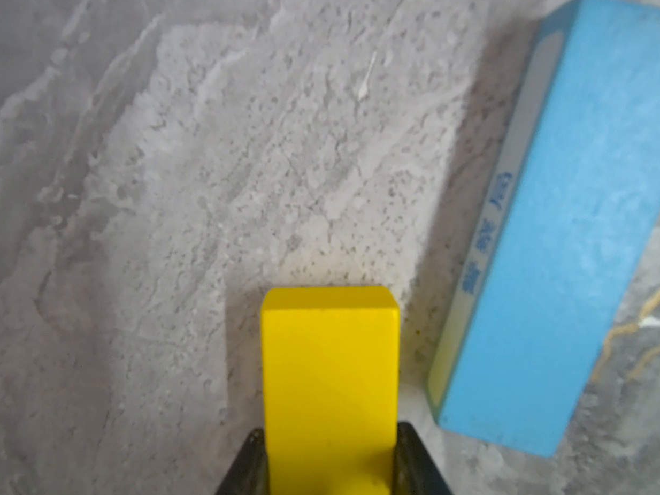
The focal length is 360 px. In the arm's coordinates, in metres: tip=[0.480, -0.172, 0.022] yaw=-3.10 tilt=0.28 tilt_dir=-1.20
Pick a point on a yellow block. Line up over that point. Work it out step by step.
Yellow block: pixel (309, 441)
Where the gripper would land: (331, 439)
Offset right in the picture ≈ -0.004 m
Offset up in the picture ≈ 0.011 m
Picture right, in the arm's axes = (cos(yaw), sin(yaw)) = (cos(-3.10), sin(-3.10)) = (-0.999, -0.042)
Picture up, in the arm's axes = (-sin(yaw), cos(yaw)) = (0.042, -0.999)
Move = offset right × picture right + offset up × picture up = -0.004 × (-0.999, -0.042) + 0.011 × (0.042, -0.999) = (0.004, -0.011) m
New position = tip + move = (0.480, -0.172) + (0.004, -0.011) = (0.484, -0.183) m
Length of the move = √(0.004² + (-0.011)²) = 0.012 m
Lined up before moving (within 0.02 m)? 0.012 < 0.02, so yes
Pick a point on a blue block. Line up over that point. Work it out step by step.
Blue block: pixel (626, 62)
Where the gripper would land: (331, 439)
Offset right in the picture ≈ 0.056 m
Offset up in the picture ≈ 0.084 m
Picture right, in the arm's axes = (cos(yaw), sin(yaw)) = (cos(-3.10), sin(-3.10)) = (-0.999, -0.042)
Picture up, in the arm's axes = (-sin(yaw), cos(yaw)) = (0.042, -0.999)
Move = offset right × picture right + offset up × picture up = 0.056 × (-0.999, -0.042) + 0.084 × (0.042, -0.999) = (-0.052, -0.086) m
New position = tip + move = (0.480, -0.172) + (-0.052, -0.086) = (0.428, -0.258) m
Length of the move = √((-0.052)² + (-0.086)²) = 0.100 m
Lined up before moving (within 0.02 m)? 0.100 ≥ 0.02, so no
